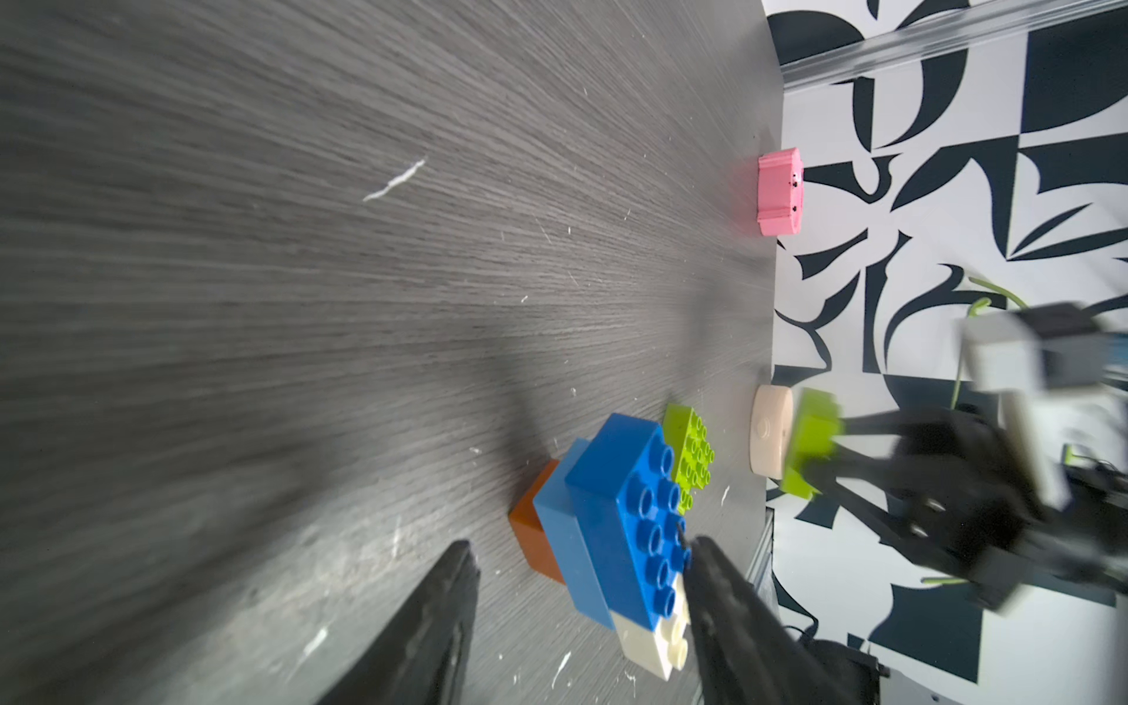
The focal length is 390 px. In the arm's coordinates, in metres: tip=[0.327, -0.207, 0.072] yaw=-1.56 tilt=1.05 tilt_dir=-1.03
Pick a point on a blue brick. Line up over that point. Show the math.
Blue brick: at (624, 493)
Spot straight below the gripper: (431, 506)
Error right in the image ≈ 0.027 m
Error up in the image ≈ 0.007 m
Image right, in the arm's axes = (cos(yaw), sin(yaw)) = (cos(-1.56), sin(-1.56)) = (0.011, -1.000)
Image up, in the arm's axes = (-sin(yaw), cos(yaw)) = (1.000, 0.011)
Move = error right · image right + error up · image up = 0.027 · (0.011, -1.000) + 0.007 · (1.000, 0.011) = (0.007, -0.027) m
Target = tip + move = (0.327, -0.207) + (0.007, -0.027) = (0.334, -0.234) m
Distance to move = √(0.007² + (-0.027)²) = 0.028 m
Already lined up (within 0.02 m)? 0.028 ≥ 0.02, so no
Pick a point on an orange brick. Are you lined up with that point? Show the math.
Orange brick: at (523, 517)
Spot straight below the gripper: (431, 506)
Error right in the image ≈ 0.038 m
Error up in the image ≈ -0.016 m
Image right, in the arm's axes = (cos(yaw), sin(yaw)) = (cos(-1.56), sin(-1.56)) = (0.011, -1.000)
Image up, in the arm's axes = (-sin(yaw), cos(yaw)) = (1.000, 0.011)
Move = error right · image right + error up · image up = 0.038 · (0.011, -1.000) + (-0.016) · (1.000, 0.011) = (-0.016, -0.038) m
Target = tip + move = (0.327, -0.207) + (-0.016, -0.038) = (0.311, -0.245) m
Distance to move = √((-0.016)² + (-0.038)²) = 0.041 m
Lined up (within 0.02 m)? 0.041 ≥ 0.02, so no
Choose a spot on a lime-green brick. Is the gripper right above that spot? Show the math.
Lime-green brick: at (816, 427)
Spot straight below the gripper: (431, 506)
Error right in the image ≈ 0.209 m
Error up in the image ≈ -0.004 m
Image right, in the arm's axes = (cos(yaw), sin(yaw)) = (cos(-1.56), sin(-1.56)) = (0.011, -1.000)
Image up, in the arm's axes = (-sin(yaw), cos(yaw)) = (1.000, 0.011)
Move = error right · image right + error up · image up = 0.209 · (0.011, -1.000) + (-0.004) · (1.000, 0.011) = (-0.002, -0.209) m
Target = tip + move = (0.327, -0.207) + (-0.002, -0.209) = (0.325, -0.416) m
Distance to move = √((-0.002)² + (-0.209)²) = 0.209 m
Lined up (within 0.02 m)? 0.209 ≥ 0.02, so no
